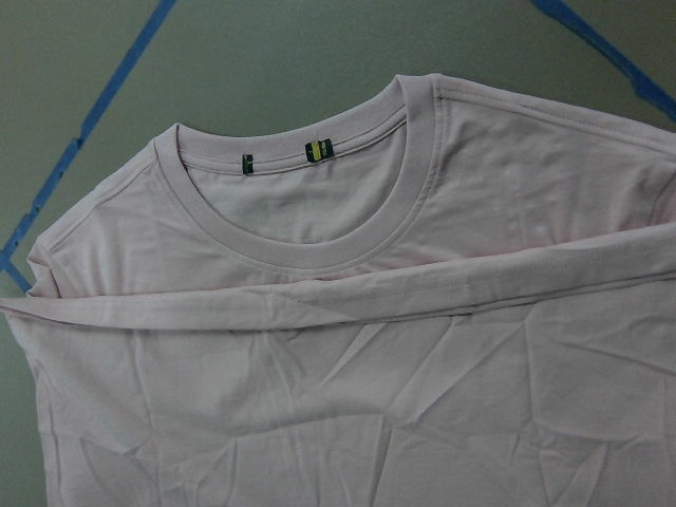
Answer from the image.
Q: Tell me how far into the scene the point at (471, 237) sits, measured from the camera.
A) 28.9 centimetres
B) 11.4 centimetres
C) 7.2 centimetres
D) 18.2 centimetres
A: A
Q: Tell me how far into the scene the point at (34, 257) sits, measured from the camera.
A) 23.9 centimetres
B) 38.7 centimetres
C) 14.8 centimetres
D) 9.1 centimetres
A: B
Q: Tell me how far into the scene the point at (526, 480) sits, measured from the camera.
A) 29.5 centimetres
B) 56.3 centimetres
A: A
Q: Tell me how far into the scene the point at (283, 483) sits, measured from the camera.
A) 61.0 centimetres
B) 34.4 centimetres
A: B
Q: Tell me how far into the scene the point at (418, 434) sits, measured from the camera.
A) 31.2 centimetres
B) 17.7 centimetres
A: A
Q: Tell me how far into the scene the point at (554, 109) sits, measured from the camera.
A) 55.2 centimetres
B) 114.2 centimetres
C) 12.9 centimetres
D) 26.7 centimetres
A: D
